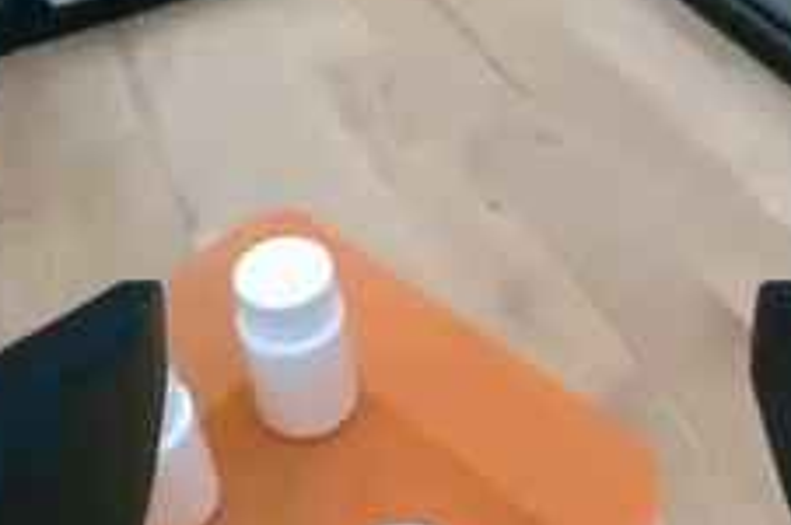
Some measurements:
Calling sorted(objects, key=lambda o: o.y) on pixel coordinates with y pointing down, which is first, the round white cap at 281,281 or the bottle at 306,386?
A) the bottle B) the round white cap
B)
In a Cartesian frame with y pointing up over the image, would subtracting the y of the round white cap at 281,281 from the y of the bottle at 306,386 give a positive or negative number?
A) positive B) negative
B)
